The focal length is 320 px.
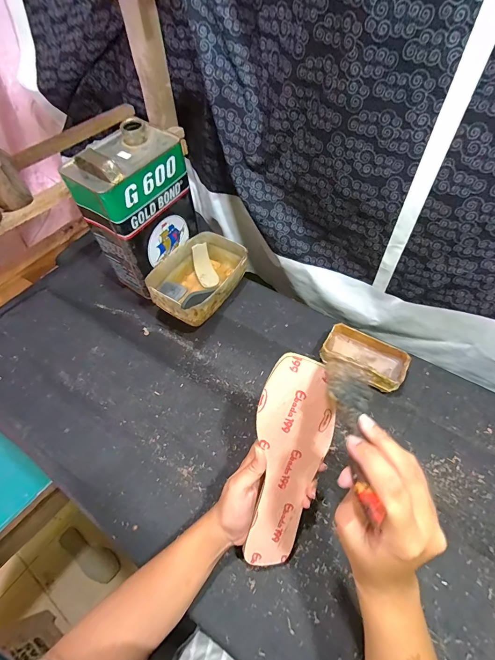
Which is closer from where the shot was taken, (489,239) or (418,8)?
(418,8)

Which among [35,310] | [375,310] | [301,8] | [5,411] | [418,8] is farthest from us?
[375,310]

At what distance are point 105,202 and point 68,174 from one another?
0.075 metres

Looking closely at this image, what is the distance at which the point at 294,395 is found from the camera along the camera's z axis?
1.111 ft

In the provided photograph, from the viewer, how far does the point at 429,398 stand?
50.0 centimetres

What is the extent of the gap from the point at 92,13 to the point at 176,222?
45.0cm

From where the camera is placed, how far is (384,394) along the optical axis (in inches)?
19.83

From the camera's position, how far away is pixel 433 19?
14.97 inches

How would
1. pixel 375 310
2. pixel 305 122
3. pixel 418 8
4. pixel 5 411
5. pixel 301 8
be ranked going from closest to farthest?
pixel 418 8
pixel 301 8
pixel 5 411
pixel 305 122
pixel 375 310

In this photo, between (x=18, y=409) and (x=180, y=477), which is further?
(x=18, y=409)

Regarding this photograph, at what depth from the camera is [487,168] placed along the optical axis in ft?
1.478

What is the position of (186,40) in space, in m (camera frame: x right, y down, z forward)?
(-0.111, -0.525, 0.589)

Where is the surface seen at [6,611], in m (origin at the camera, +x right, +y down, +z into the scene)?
(-0.742, 0.868, 1.000)

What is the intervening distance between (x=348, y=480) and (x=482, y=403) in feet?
1.285

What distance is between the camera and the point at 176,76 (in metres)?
0.645

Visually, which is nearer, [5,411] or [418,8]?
[418,8]

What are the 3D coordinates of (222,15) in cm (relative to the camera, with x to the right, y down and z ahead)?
(-4.3, -53.6, 55.3)

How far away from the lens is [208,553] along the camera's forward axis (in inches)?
13.64

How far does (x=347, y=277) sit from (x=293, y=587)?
0.566m

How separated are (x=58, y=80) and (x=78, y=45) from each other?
0.318 feet

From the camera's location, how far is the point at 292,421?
1.125 feet

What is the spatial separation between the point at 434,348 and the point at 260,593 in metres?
0.628

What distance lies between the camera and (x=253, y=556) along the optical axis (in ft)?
1.196
